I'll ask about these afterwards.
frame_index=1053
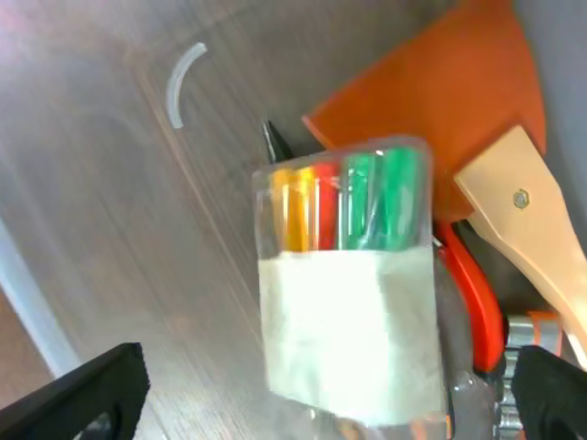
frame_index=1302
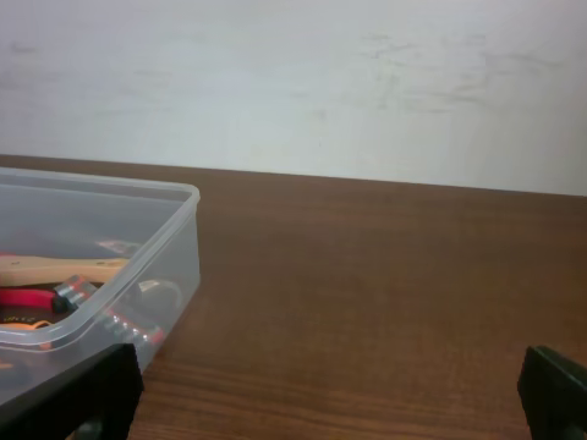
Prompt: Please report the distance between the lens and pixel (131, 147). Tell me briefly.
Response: Roughly 68.7cm.

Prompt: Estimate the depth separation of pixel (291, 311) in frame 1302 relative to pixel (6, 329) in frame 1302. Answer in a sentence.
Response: It's 14.8cm deeper.

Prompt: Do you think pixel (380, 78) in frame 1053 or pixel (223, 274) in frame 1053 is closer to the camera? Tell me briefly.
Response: Pixel (380, 78) in frame 1053, by the look of it.

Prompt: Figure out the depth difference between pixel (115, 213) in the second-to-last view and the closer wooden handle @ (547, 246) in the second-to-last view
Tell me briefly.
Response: About 4.3cm.

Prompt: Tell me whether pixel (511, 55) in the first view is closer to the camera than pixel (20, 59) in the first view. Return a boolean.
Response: True

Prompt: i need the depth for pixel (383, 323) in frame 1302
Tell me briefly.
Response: 34.8cm, roughly.

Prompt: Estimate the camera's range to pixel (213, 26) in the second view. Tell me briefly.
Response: Close to 56.4cm.

